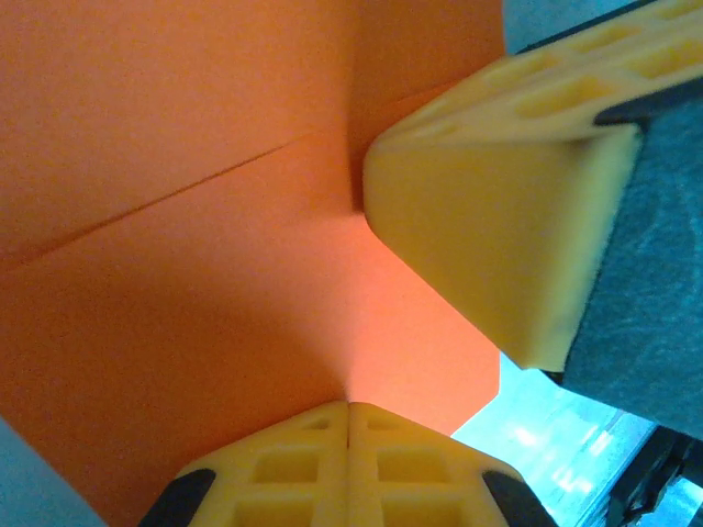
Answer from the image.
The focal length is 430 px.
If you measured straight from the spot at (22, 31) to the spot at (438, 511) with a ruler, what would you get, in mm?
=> They're about 75 millimeters apart.
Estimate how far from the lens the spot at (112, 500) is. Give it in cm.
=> I'd say 6.7 centimeters.
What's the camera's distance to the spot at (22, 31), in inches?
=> Estimated at 1.7 inches.
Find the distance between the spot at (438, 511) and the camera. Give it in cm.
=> Looks like 5.9 centimeters.
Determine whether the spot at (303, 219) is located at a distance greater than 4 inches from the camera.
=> No
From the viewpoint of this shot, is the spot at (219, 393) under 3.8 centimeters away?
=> No
